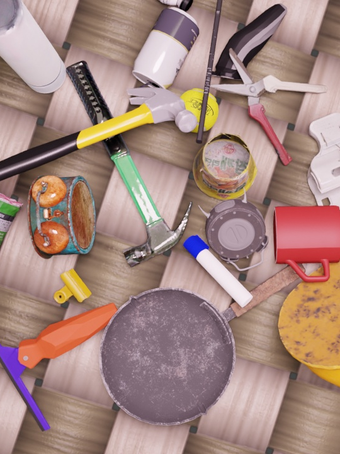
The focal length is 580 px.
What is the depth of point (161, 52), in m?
0.849
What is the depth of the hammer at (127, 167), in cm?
89.1
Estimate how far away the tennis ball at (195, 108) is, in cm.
88.2
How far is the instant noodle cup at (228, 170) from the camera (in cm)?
86.1
